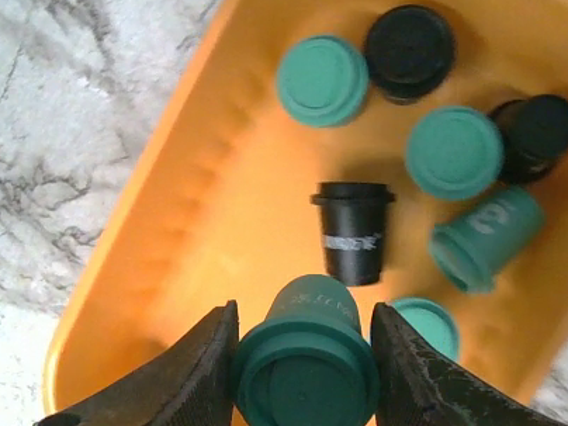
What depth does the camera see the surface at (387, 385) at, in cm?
Close to 10.8 cm.
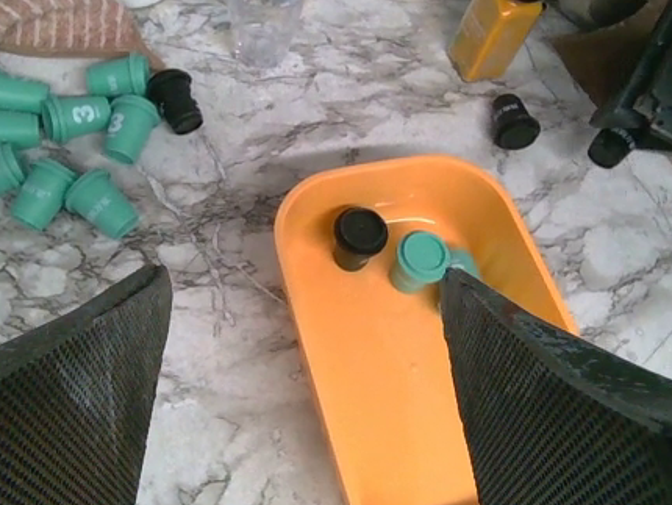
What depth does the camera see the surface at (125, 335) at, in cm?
Close to 11.6 cm.
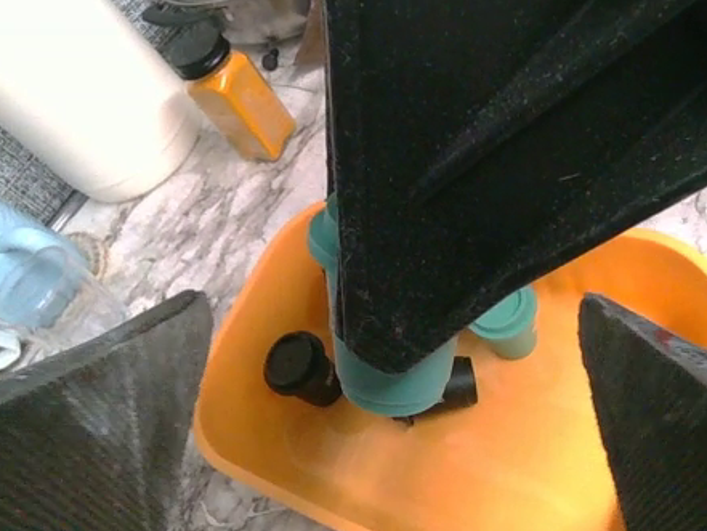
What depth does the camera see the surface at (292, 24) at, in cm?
Close to 56.6 cm.
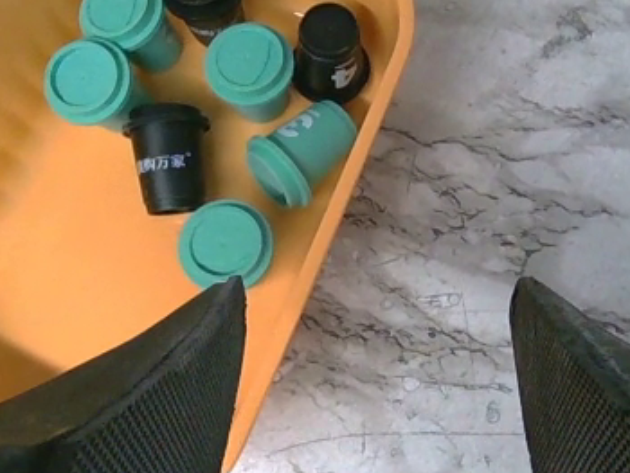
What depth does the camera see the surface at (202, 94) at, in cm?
Close to 33.1 cm.
